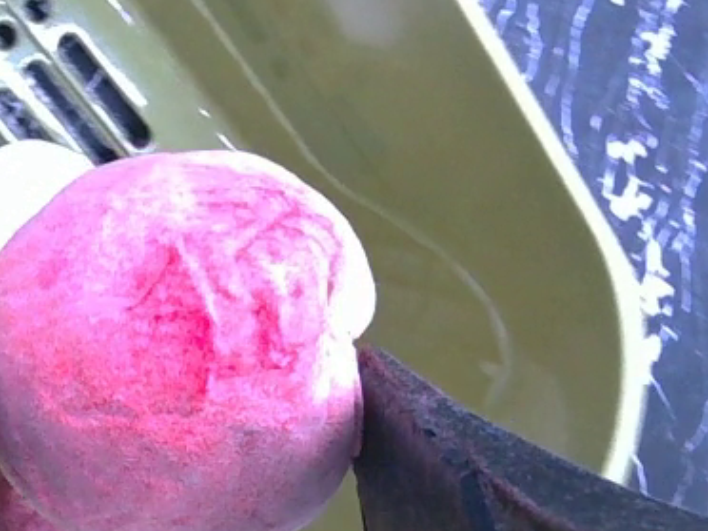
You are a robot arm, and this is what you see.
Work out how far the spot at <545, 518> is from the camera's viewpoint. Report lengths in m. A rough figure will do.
0.07 m
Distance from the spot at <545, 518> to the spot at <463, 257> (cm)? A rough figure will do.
19 cm
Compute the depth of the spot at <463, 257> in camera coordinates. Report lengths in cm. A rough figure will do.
26 cm
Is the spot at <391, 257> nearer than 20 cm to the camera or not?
Nope
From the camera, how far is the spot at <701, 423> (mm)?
514 mm
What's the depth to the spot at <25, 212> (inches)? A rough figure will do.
10 in
